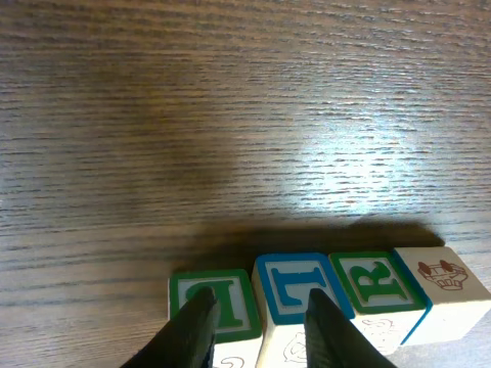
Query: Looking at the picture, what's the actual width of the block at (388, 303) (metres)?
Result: 0.036 metres.
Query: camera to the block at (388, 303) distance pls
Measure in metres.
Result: 0.117 metres.
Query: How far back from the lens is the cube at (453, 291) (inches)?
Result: 4.9 inches.
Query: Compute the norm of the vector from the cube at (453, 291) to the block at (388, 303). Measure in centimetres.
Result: 2.9 centimetres.
